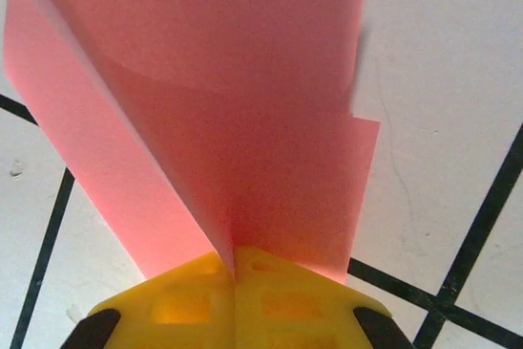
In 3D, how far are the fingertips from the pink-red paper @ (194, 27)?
0.061 meters
